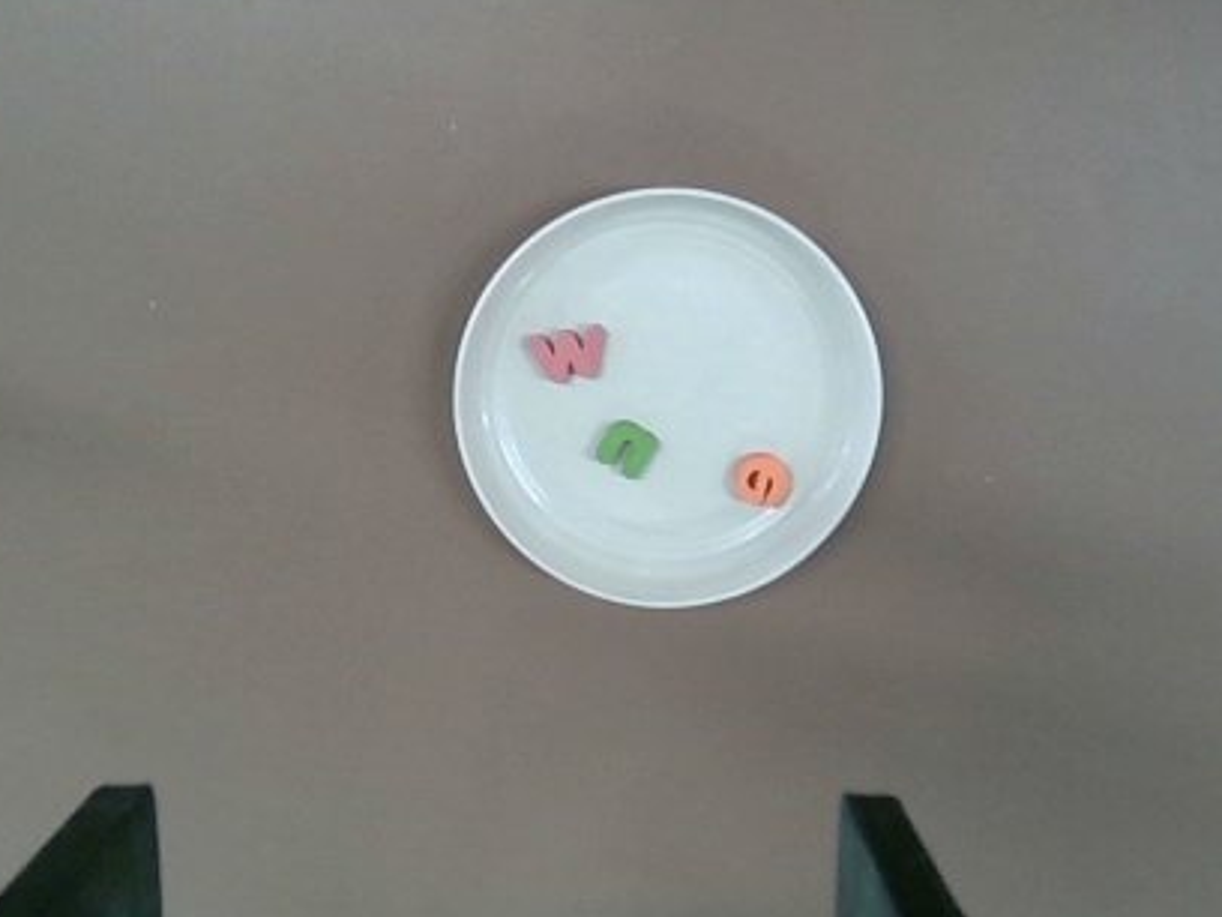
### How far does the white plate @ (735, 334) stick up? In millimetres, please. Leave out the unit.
18

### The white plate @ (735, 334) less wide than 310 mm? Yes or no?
Yes.

